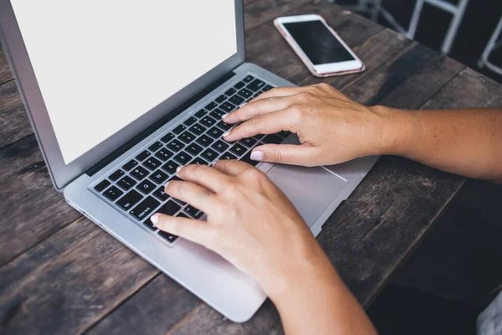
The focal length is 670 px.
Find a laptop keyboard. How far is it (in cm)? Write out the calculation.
Position in the image: (181, 151)
Edges: (119, 209), (271, 87)
Size in pixels = √((271 − 119)² + (209 − 87)²) = 195 px
Real size ≈ 21.0 cm
Distance = focal length × real size / size in pixels = 670 × 21.0 / 195 = 72.2 cm
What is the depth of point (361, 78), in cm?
88.0
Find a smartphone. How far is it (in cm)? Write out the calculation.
Position in the image: (318, 45)
Edges: (277, 18), (356, 72)
Size in pixels = √((356 − 277)² + (72 − 18)²) = 96 px
Real size ≈ 13.0 cm
Distance = focal length × real size / size in pixels = 670 × 13.0 / 96 = 90.7 cm
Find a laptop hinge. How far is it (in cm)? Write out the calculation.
Position in the image: (157, 125)
Edges: (85, 173), (233, 71)
Size in pixels = √((233 − 85)² + (173 − 71)²) = 180 px
Real size ≈ 19.8 cm
Distance = focal length × real size / size in pixels = 670 × 19.8 / 180 = 73.7 cm
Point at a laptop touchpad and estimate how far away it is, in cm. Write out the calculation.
Position in the image: (307, 188)
Edges: (268, 172), (334, 198)
Size in pixels = √((334 − 268)² + (198 − 172)²) = 71 px
Real size ≈ 7.7 cm
Distance = focal length × real size / size in pixels = 670 × 7.7 / 71 = 72.7 cm
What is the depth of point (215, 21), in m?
0.77
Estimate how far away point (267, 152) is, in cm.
72.1
